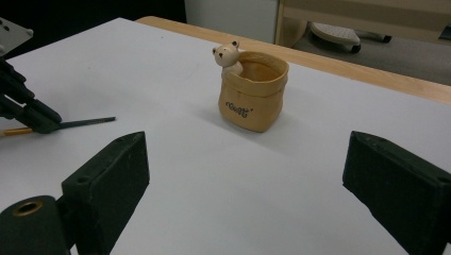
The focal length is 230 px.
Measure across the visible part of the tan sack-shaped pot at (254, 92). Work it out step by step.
True size ~ 9.5 cm
Edge pixels: (230, 122), (257, 52)
Size in the image = sqrt((257 - 230)**2 + (122 - 52)**2) = 75 px
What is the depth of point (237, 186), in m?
0.241
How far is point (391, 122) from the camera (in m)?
0.301
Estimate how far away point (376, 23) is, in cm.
120.6
